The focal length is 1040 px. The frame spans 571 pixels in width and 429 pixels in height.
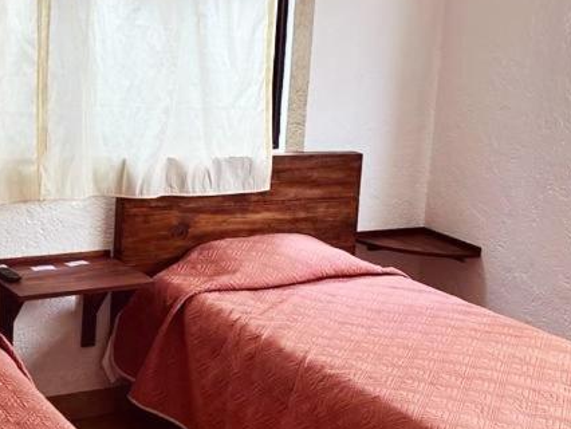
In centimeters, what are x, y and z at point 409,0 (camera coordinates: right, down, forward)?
(49, -84, 403)

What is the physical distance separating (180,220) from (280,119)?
0.57 metres

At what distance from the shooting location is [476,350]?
2957mm

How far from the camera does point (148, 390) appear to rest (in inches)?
132

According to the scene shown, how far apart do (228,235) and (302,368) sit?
39.7 inches

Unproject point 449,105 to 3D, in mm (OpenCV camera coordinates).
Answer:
(666, -443, 4147)

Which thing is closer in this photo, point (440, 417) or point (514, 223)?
point (440, 417)

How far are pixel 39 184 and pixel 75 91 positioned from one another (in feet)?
1.01

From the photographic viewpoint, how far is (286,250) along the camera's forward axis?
3.60 metres

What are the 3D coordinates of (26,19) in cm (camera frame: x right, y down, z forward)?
(-79, -59, 318)

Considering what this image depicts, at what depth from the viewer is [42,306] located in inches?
136

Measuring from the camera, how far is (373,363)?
281cm

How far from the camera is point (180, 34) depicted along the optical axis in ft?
11.3

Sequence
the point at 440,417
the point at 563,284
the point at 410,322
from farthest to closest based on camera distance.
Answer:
the point at 563,284 → the point at 410,322 → the point at 440,417

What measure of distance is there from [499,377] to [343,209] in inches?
52.9

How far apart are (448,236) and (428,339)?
125 centimetres

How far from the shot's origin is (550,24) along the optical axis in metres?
3.69

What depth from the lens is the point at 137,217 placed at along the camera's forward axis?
11.5 ft

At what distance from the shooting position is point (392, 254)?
429cm

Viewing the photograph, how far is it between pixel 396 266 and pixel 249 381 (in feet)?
4.89

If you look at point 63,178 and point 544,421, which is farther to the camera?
point 63,178

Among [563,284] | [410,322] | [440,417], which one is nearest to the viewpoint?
[440,417]

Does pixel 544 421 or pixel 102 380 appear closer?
pixel 544 421
